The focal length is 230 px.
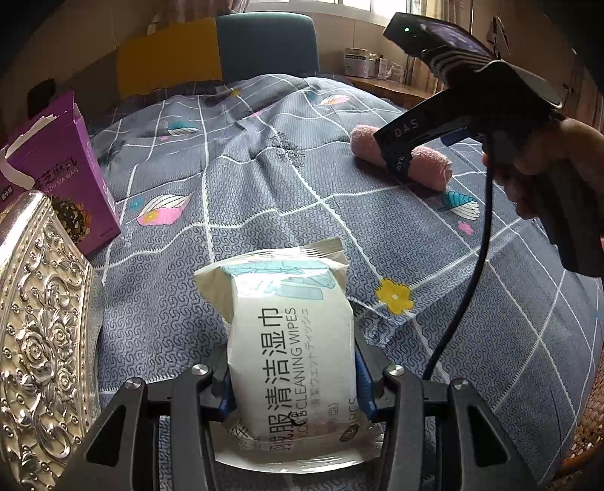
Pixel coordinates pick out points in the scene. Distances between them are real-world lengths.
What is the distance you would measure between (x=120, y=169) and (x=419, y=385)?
42.6 centimetres

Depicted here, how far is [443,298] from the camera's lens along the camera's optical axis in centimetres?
13.4

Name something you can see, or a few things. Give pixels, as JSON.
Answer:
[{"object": "torn-open purple carton", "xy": [57, 170]}, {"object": "embossed silver tin", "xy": [42, 340]}]

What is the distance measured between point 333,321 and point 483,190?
32.0 centimetres

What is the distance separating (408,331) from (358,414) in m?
0.064

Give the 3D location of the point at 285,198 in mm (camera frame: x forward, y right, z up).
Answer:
(200, -10, 58)

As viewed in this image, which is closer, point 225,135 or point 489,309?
point 489,309

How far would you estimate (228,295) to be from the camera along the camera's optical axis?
0.303 feet

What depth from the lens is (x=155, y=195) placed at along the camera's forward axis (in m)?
0.207

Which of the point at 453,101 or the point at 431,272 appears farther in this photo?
the point at 431,272

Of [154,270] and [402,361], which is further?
[154,270]

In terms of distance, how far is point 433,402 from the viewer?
0.199ft

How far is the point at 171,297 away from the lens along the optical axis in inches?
5.29

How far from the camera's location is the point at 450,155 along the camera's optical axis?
0.969 ft

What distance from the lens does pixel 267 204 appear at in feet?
0.637

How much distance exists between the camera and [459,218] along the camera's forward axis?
7.72 inches

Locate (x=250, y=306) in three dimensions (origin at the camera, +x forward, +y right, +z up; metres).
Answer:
(0.085, -0.018, -0.016)

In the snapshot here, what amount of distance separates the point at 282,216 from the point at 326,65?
48.20 inches
